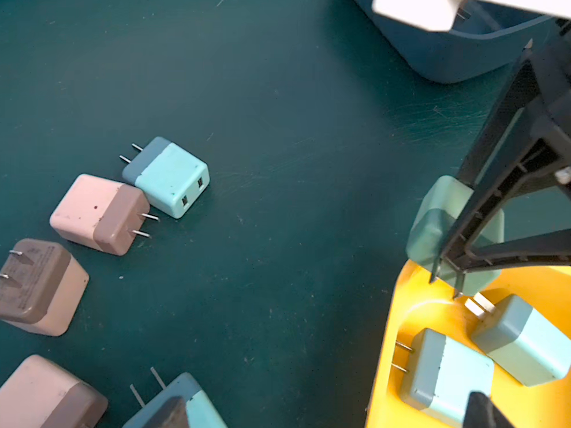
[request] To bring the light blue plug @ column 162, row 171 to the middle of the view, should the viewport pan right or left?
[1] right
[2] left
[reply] 2
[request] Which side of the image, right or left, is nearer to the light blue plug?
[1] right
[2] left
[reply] 2
